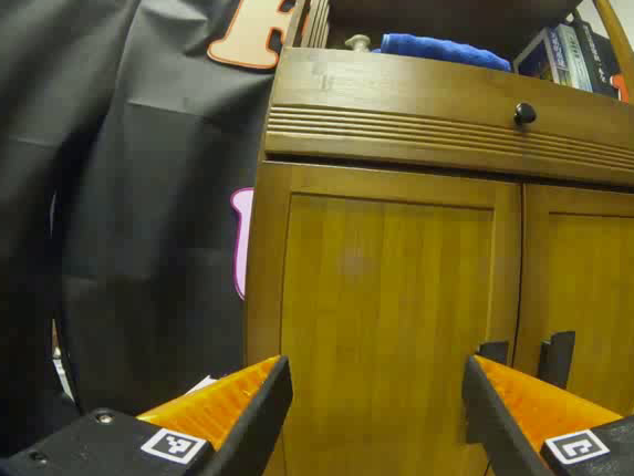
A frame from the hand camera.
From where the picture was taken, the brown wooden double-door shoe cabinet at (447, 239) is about 13 inches away.
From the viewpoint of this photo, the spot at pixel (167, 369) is 25 inches away.
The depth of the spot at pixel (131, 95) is 22 inches.
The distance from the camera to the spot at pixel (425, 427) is 12 inches.
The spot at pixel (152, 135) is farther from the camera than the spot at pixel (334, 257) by 10 inches.
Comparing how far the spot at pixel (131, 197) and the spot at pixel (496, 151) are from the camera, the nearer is the spot at pixel (496, 151).
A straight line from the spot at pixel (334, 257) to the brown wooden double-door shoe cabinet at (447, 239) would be 4 inches long.
